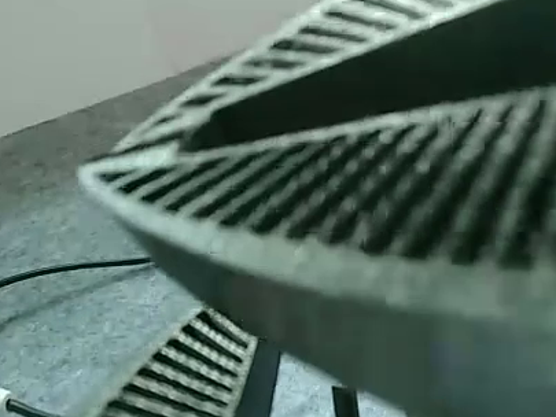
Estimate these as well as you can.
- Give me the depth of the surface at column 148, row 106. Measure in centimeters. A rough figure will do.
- I'd estimate 52 centimeters.
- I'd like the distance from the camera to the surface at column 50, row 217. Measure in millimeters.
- 387 millimeters, roughly.
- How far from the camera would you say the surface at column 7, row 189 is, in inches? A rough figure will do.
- The surface at column 7, row 189 sits about 16 inches away.
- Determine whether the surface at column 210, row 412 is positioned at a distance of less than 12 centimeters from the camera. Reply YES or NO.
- YES
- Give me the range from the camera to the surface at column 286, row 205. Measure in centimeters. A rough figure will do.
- It's about 6 centimeters away.
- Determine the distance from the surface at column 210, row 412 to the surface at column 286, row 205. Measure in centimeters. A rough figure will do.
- ~4 centimeters
